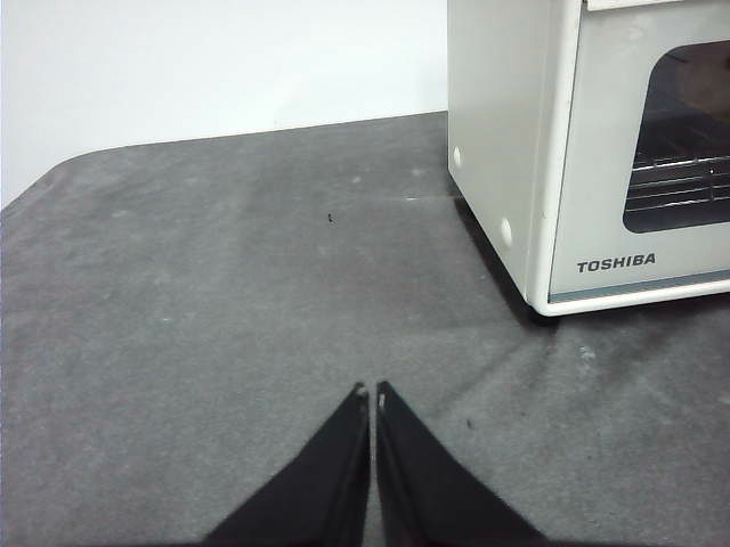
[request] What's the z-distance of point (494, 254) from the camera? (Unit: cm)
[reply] 38.2 centimeters
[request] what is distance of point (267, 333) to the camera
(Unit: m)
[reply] 0.330 meters
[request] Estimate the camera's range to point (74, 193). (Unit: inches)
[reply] 22.1 inches
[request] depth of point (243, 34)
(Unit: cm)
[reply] 61.2 centimeters
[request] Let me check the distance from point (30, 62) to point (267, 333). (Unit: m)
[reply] 0.526 meters
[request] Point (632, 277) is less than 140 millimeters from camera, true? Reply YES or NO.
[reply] NO
